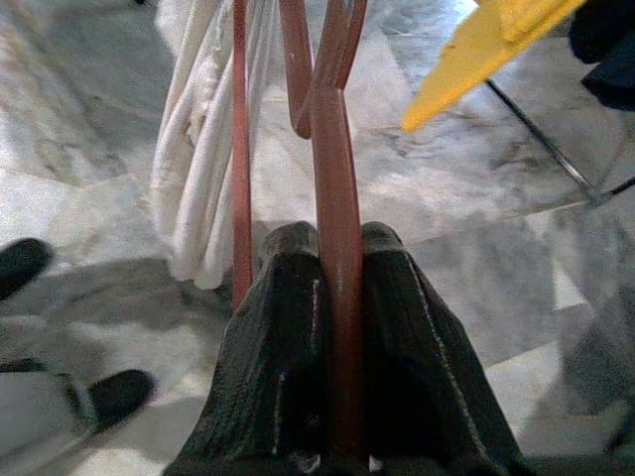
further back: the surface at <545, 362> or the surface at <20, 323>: The surface at <545, 362>.
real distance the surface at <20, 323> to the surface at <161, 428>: 27.5 cm.
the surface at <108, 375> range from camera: 63.1 cm.
